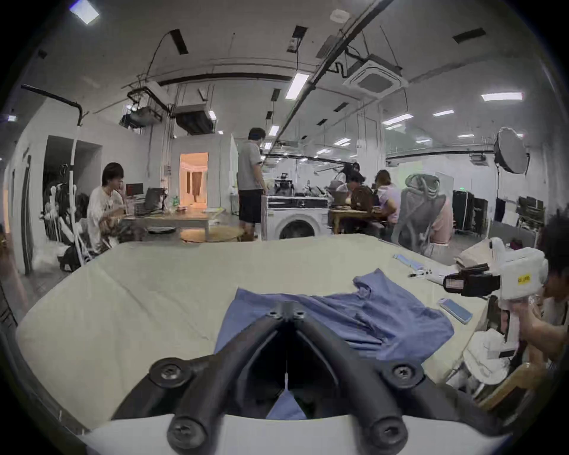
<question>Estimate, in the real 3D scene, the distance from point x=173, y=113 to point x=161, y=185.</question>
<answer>roughly 241 cm</answer>
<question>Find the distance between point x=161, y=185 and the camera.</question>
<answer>roughly 461 cm</answer>
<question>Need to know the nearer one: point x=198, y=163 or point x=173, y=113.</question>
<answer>point x=173, y=113</answer>
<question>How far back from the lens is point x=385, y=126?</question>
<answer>roughly 568 cm</answer>
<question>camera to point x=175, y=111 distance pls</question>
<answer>roughly 351 cm</answer>
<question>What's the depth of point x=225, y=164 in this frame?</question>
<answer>roughly 562 cm</answer>
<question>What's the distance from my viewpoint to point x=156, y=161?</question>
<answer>roughly 432 cm</answer>
